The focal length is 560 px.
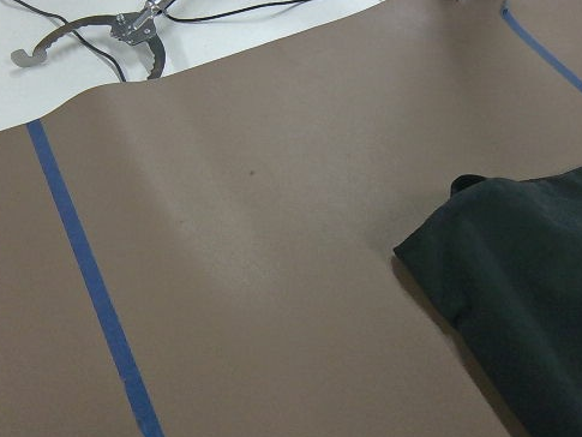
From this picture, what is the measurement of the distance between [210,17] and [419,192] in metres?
0.382

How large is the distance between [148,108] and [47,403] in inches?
8.40

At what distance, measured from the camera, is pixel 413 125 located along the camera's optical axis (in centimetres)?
41.5

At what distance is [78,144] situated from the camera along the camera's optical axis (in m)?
0.397

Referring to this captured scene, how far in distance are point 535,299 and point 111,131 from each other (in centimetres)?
30.7

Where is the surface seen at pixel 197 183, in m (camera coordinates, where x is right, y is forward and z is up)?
(-0.064, 0.382, 0.024)

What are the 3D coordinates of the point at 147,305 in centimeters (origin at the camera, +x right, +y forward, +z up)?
(-8.4, 33.4, -5.1)

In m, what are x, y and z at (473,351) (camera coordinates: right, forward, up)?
(0.105, 0.322, -0.076)

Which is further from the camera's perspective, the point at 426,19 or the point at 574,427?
the point at 426,19

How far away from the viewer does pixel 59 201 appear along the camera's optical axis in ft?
1.219

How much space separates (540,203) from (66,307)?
0.308m

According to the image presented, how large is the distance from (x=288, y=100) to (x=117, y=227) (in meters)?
0.160

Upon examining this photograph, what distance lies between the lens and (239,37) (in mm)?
624

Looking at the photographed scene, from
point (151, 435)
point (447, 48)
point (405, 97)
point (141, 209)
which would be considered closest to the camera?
point (151, 435)

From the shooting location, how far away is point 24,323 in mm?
326

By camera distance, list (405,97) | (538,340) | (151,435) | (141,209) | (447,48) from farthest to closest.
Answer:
(447,48)
(405,97)
(141,209)
(538,340)
(151,435)

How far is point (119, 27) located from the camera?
589 millimetres

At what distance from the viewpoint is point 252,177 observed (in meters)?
0.386

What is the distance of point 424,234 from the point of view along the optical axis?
354 millimetres

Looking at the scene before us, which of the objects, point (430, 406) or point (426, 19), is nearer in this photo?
point (430, 406)

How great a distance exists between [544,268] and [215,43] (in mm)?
428

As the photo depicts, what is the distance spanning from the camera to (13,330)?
0.324 m

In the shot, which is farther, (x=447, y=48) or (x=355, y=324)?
(x=447, y=48)
